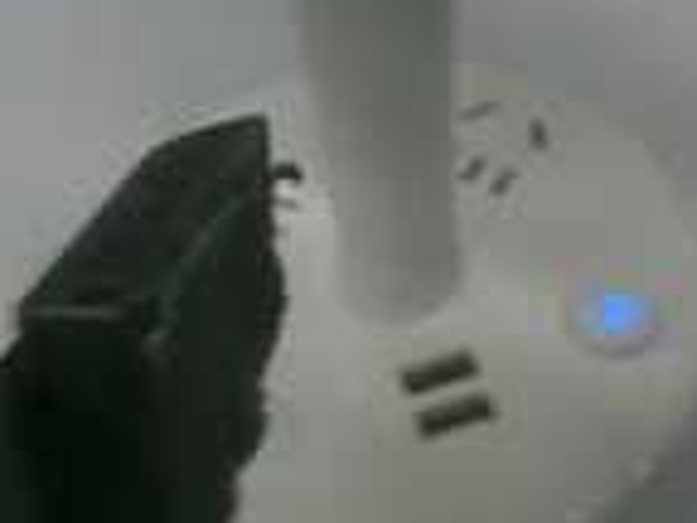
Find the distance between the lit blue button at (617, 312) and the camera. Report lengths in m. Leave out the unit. 0.184
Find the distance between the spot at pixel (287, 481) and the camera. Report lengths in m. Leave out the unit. 0.175
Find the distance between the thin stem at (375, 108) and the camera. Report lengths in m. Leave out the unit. 0.150
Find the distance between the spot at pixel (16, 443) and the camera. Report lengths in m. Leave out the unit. 0.068
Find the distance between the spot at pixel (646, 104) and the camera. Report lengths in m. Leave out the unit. 0.256
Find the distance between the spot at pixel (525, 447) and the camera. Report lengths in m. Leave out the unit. 0.174
